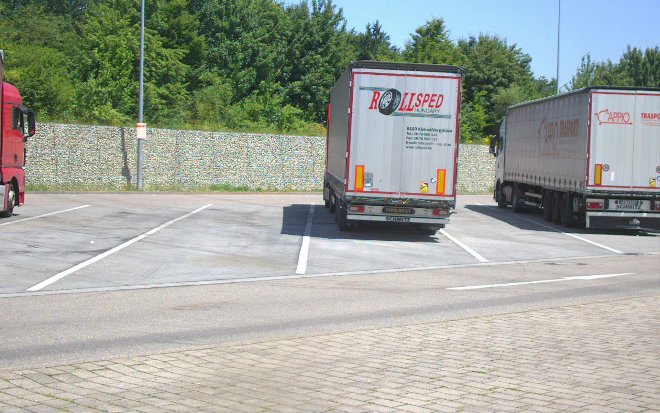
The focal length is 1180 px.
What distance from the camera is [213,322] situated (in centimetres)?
1219

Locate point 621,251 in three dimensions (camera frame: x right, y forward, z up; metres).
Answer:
(6.63, 26.63, -1.09)

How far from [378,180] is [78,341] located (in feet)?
54.1

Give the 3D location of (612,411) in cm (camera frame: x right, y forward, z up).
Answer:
(179, 740, -130)

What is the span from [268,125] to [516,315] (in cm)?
4521

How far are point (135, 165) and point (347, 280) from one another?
104 ft

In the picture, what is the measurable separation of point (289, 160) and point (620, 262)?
32.6 metres

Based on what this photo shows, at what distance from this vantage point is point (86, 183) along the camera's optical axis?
46433 millimetres

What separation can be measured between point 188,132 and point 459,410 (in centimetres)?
4394

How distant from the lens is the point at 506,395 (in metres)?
7.85

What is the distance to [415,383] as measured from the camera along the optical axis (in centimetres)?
816

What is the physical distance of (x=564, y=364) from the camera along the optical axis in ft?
30.1

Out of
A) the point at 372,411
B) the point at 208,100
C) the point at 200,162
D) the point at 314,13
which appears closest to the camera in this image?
the point at 372,411

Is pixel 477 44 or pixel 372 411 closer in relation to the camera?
pixel 372 411

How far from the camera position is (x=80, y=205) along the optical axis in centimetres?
3595

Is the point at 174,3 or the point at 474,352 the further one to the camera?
the point at 174,3

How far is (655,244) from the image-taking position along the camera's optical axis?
2898cm

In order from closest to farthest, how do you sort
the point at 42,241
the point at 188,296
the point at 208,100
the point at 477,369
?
1. the point at 477,369
2. the point at 188,296
3. the point at 42,241
4. the point at 208,100

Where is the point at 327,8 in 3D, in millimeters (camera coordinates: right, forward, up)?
(-37, 62859, 10292)

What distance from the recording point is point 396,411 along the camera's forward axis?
7235 millimetres

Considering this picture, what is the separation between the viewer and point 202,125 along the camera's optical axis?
5277 centimetres

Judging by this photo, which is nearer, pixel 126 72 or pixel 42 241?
pixel 42 241

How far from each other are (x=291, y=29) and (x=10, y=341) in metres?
50.0
